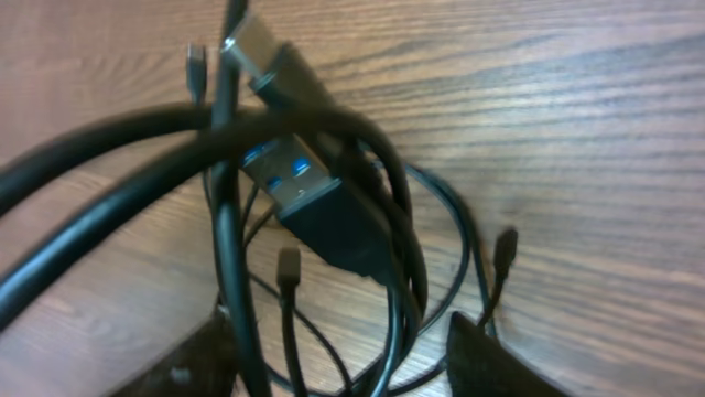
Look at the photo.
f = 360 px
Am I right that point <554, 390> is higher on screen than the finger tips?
no
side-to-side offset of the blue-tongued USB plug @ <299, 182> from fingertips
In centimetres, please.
1.1 left
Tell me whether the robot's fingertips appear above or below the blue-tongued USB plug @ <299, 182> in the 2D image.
below
